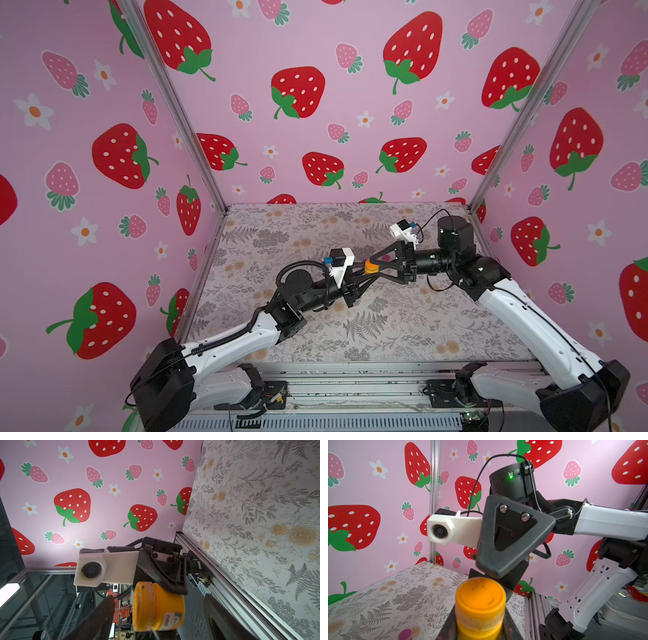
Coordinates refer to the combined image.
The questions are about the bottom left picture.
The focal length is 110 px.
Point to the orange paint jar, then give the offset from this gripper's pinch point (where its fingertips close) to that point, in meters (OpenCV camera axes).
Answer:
[170, 607], offset (0.009, 0.001, -0.005)

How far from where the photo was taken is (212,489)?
0.50m

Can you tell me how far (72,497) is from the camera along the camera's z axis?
589mm

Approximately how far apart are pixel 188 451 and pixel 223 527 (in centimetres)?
47.1

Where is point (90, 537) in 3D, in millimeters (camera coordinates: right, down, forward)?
(-419, -4, 691)

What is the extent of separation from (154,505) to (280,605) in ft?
2.11

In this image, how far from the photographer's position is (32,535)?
2.020 feet

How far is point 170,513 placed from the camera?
75.7cm

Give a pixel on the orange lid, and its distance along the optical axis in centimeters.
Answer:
(144, 606), 8.7 centimeters

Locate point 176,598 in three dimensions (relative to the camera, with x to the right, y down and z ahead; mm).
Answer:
(16, 47, 95)

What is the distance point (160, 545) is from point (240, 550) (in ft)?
1.08

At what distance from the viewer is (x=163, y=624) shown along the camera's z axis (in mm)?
88

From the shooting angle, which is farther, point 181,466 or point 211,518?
point 181,466

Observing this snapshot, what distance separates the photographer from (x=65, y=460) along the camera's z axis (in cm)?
52.4

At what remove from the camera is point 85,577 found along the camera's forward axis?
13.5cm

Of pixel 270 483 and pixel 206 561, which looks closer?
pixel 270 483

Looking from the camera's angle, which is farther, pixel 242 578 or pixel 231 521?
pixel 231 521

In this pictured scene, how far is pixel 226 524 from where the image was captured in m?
0.42

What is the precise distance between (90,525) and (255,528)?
0.77 metres
